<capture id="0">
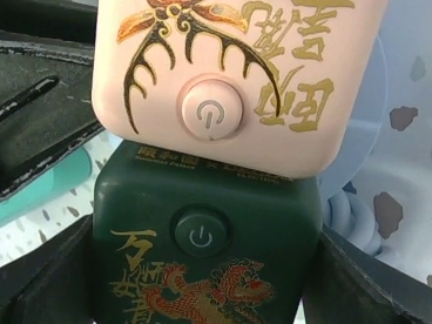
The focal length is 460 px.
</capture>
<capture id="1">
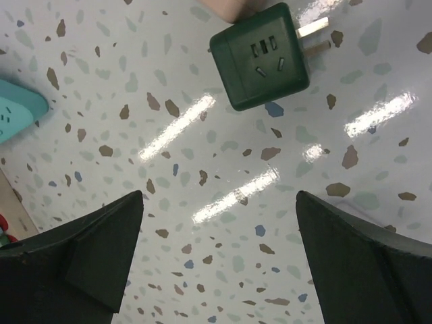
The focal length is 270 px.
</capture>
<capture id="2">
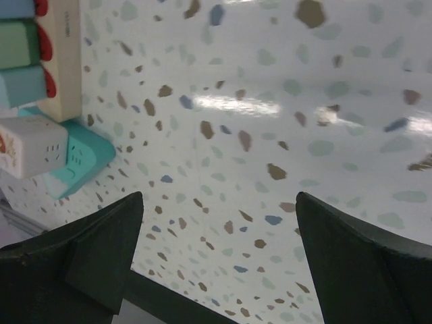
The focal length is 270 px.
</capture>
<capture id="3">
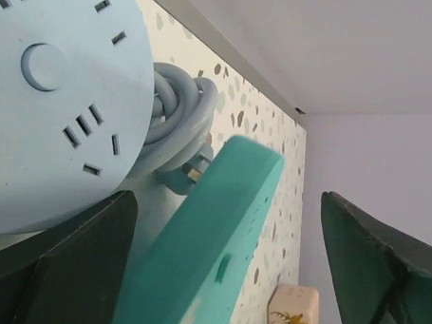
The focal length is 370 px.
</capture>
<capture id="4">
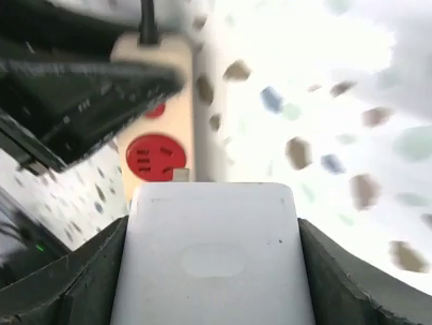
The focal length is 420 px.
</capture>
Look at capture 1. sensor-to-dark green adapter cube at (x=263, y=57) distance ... 17.3 cm
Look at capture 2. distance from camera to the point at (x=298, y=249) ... 27.4 cm
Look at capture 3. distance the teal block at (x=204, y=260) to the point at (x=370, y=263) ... 8.4 cm
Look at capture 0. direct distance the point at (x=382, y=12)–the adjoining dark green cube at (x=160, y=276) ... 7.9 cm
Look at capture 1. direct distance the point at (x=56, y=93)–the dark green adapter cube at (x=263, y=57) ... 26.7 cm
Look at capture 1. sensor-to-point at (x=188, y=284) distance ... 37.7 cm
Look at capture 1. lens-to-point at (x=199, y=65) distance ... 24.9 cm
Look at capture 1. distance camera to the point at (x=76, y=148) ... 34.1 cm
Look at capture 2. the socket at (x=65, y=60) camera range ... 28.5 cm
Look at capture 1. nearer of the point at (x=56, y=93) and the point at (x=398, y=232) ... The point at (x=398, y=232)
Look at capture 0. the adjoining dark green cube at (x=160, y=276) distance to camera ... 11.7 cm
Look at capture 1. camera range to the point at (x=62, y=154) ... 35.3 cm
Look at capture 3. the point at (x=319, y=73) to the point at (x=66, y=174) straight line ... 37.3 cm
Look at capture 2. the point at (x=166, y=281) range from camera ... 45.1 cm
